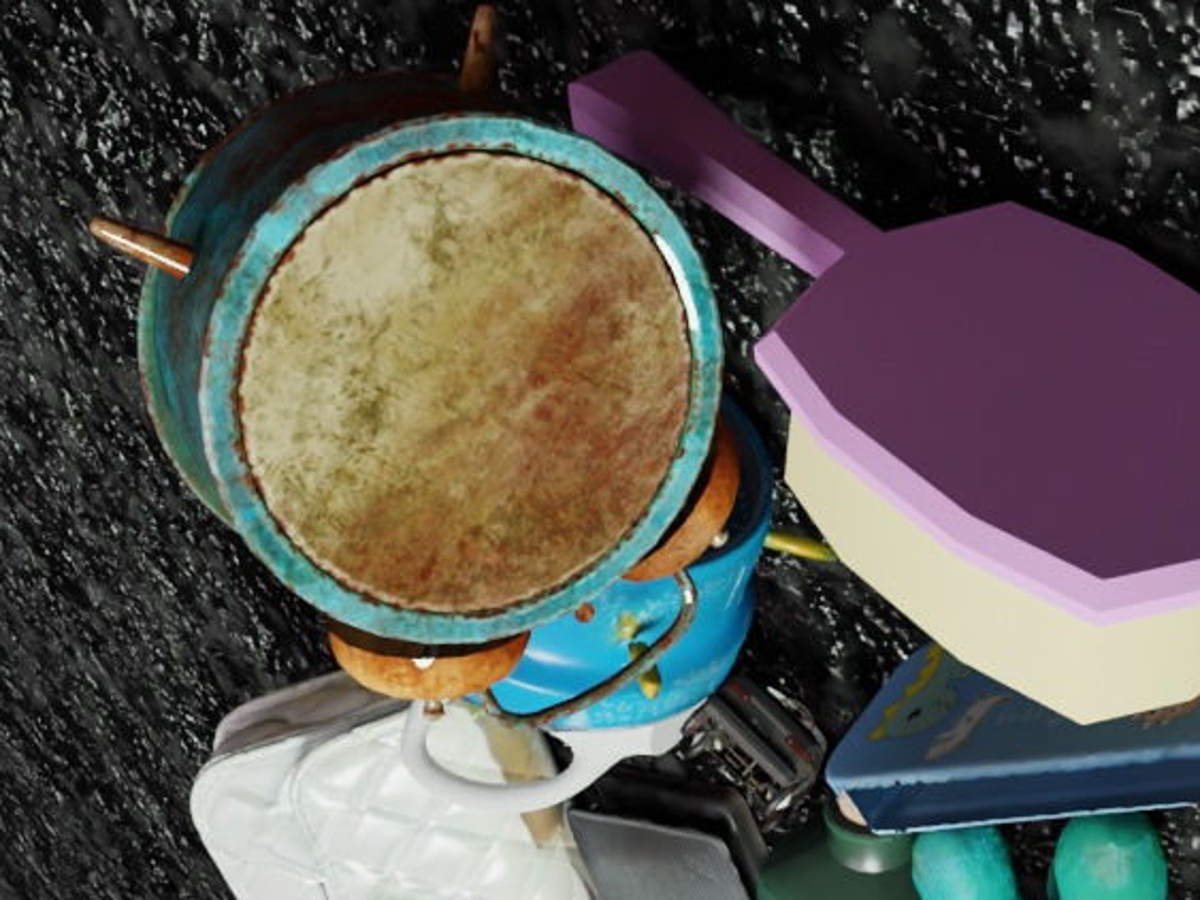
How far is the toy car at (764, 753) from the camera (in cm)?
60.8
